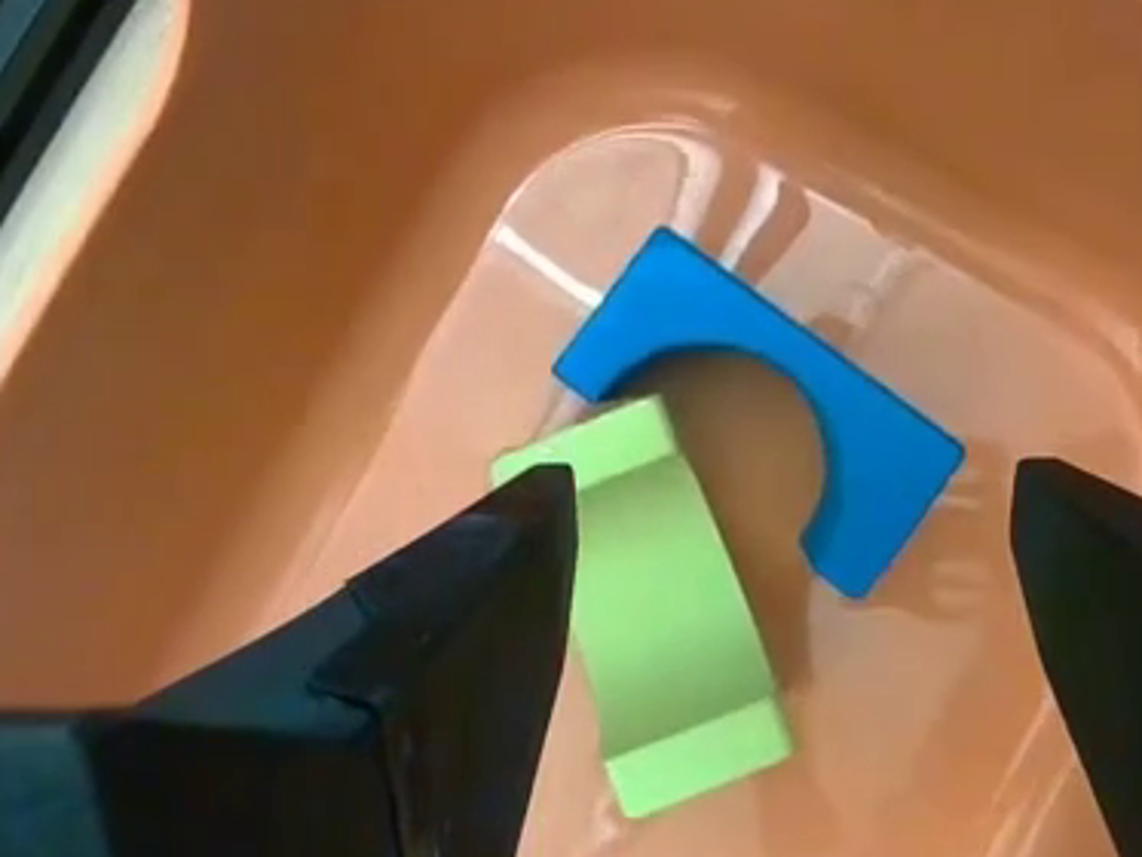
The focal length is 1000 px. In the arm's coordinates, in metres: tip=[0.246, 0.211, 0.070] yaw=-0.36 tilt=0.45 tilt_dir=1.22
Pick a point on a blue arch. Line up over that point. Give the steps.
Blue arch: pixel (797, 335)
Where the gripper would land: (766, 493)
Offset right in the image ≈ 0.003 m
Offset up in the image ≈ 0.026 m
Image right, in the arm's axes = (cos(yaw), sin(yaw)) = (cos(-0.36), sin(-0.36)) = (0.936, -0.352)
Image up, in the arm's axes = (-sin(yaw), cos(yaw)) = (0.352, 0.936)
Move = offset right × image right + offset up × image up = 0.003 × (0.936, -0.352) + 0.026 × (0.352, 0.936) = (0.012, 0.023) m
Goal = tip + move = (0.246, 0.211) + (0.012, 0.023) = (0.258, 0.234) m
Distance to move = √(0.012² + 0.023²) = 0.026 m
Lined up before moving (within 0.02 m)? 0.026 ≥ 0.02, so no
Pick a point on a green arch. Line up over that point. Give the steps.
Green arch: pixel (653, 598)
Where the gripper would land: (766, 493)
Offset right in the image ≈ -0.019 m
Offset up in the image ≈ -0.016 m
Image right, in the arm's axes = (cos(yaw), sin(yaw)) = (cos(-0.36), sin(-0.36)) = (0.936, -0.352)
Image up, in the arm's axes = (-sin(yaw), cos(yaw)) = (0.352, 0.936)
Move = offset right × image right + offset up × image up = -0.019 × (0.936, -0.352) + (-0.016) × (0.352, 0.936) = (-0.023, -0.008) m
Goal = tip + move = (0.246, 0.211) + (-0.023, -0.008) = (0.223, 0.203) m
Distance to move = √((-0.023)² + (-0.008)²) = 0.024 m
Lined up before moving (within 0.02 m)? 0.024 ≥ 0.02, so no
